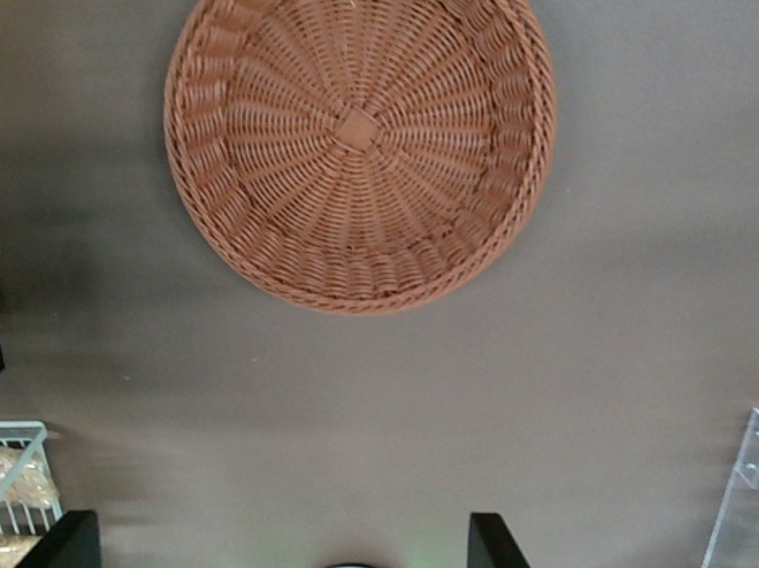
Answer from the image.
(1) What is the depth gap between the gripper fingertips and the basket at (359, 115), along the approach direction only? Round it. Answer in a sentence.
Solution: In the pointing direction, the distance still to close between the jaws and the basket at (359, 115) is 38 cm.
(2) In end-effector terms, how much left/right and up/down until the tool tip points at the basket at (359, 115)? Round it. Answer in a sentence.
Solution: The sideways and vertical offset from the gripper's axis to the basket at (359, 115) is 3 cm to the right and 16 cm up.
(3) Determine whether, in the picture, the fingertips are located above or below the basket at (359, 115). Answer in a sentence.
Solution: The fingertips appear below the basket at (359, 115) in the picture.
